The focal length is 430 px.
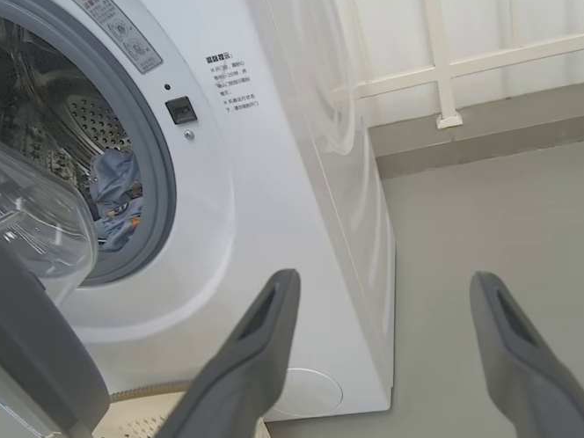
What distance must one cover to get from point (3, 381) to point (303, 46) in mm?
358

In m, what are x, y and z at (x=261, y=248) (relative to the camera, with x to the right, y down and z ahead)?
(-0.027, 0.030, 0.433)

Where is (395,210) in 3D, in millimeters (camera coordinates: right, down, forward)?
(246, -18, 982)

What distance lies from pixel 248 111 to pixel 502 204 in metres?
0.693

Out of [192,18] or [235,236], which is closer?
[192,18]

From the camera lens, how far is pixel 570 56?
1.016m

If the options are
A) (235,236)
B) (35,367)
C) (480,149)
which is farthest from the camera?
(480,149)

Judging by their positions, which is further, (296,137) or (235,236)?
(235,236)

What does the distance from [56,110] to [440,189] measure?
779 millimetres

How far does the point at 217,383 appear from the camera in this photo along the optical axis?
0.072m

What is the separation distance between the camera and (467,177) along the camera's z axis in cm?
101.0

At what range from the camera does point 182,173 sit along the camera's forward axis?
431mm

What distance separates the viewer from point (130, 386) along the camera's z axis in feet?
1.958

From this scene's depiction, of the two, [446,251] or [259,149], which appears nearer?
[259,149]

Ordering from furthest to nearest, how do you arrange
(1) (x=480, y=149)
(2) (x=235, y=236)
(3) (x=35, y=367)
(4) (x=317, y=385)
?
(1) (x=480, y=149)
(4) (x=317, y=385)
(2) (x=235, y=236)
(3) (x=35, y=367)

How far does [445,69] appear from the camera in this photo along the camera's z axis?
1.039m

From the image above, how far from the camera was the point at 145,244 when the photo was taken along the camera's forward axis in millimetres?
487

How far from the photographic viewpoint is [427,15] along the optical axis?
39.04 inches

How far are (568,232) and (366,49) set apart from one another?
68.3 cm

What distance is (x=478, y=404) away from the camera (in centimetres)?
50.3

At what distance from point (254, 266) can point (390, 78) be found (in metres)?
0.794

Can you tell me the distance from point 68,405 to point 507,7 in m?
1.145

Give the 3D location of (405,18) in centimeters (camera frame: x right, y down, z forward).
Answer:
(28.2, -50.4, 102.7)
